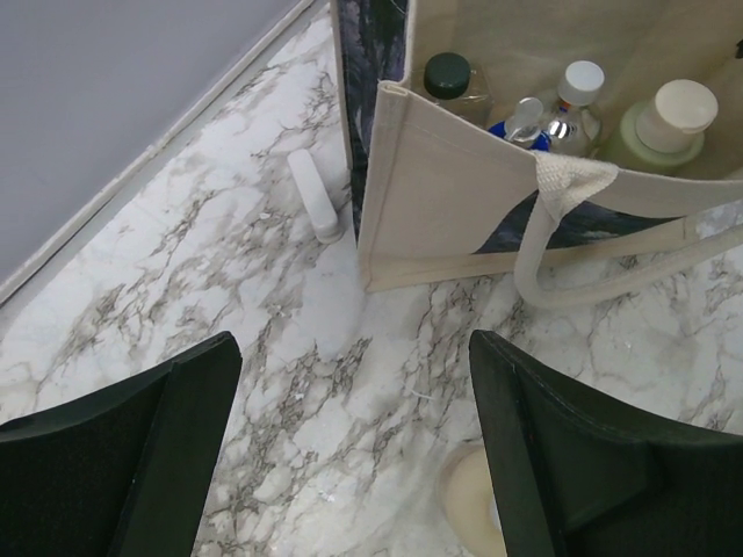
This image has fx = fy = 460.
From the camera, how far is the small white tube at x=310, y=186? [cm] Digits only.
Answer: 48.3
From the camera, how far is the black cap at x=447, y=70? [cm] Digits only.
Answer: 34.7
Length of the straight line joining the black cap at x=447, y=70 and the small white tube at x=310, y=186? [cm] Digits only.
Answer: 19.4
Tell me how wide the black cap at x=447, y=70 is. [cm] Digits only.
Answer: 3.5
